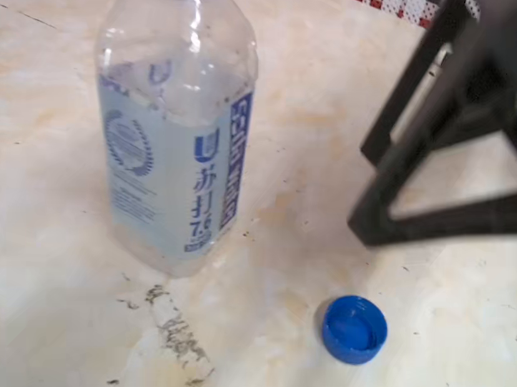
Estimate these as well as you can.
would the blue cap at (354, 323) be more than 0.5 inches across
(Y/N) Y
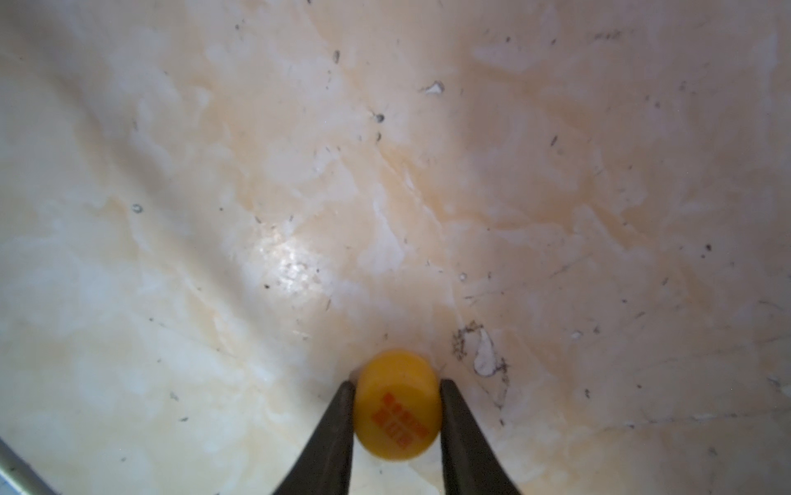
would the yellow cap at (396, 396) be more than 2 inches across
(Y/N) N
